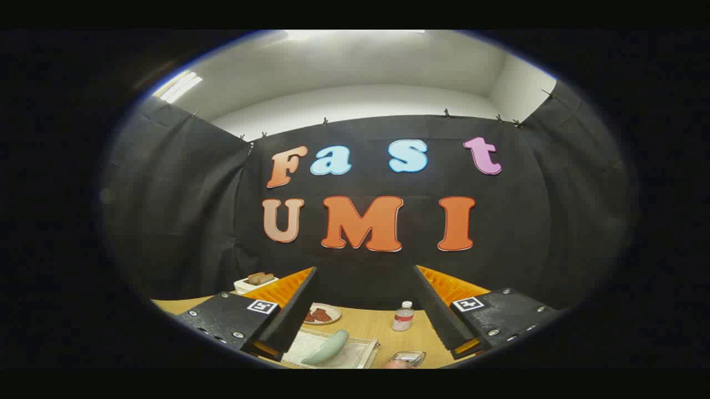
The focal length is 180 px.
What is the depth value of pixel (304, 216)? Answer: 83.3 cm.
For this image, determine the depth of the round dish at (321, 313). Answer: 63.0 cm.
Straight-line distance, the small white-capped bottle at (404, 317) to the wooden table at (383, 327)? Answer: 11.9 cm.
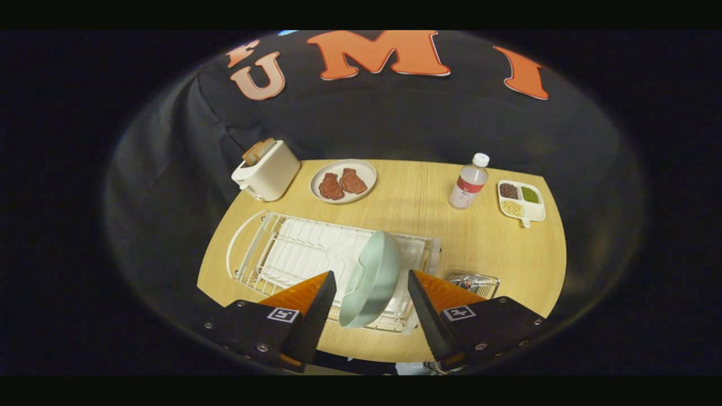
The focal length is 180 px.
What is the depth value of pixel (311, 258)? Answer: 41.3 cm.
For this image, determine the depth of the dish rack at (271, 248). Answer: 45.0 cm.
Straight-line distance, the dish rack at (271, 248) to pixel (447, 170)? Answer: 54.6 cm.
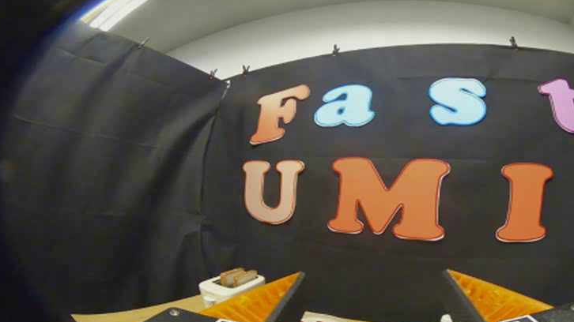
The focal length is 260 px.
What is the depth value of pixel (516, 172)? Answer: 48.3 cm.
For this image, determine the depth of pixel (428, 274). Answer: 56.4 cm.
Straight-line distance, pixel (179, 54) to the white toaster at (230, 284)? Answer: 201.1 cm.
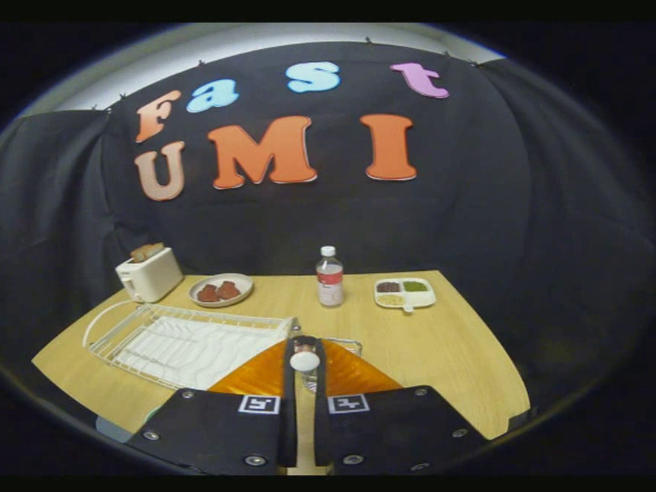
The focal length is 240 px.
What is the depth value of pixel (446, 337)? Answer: 43.9 cm.
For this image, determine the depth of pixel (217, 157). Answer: 68.6 cm.
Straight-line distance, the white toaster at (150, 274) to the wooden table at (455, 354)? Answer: 80.5 cm.
